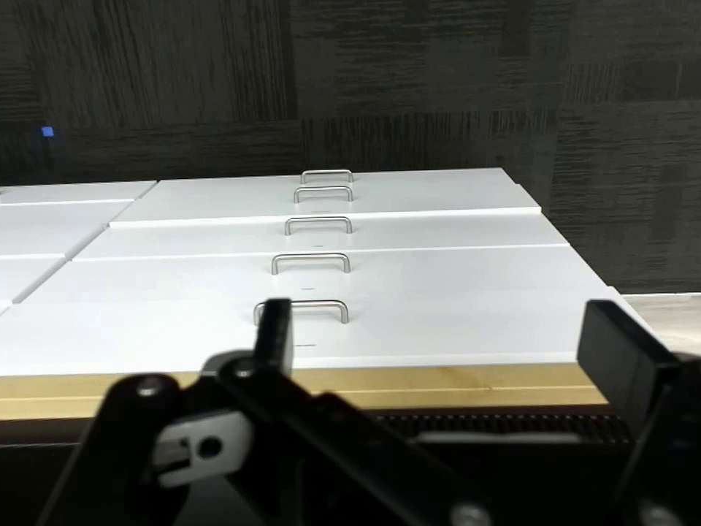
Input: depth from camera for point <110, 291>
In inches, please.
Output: That's 28.6 in.
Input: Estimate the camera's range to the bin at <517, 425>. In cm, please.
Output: Depth: 46.4 cm.
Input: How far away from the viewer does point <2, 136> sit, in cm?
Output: Its depth is about 130.8 cm.
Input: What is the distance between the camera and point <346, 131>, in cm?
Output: The depth is 129.1 cm.
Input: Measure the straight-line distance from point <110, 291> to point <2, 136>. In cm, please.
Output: It's about 86.4 cm.
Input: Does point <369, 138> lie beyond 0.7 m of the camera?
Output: yep
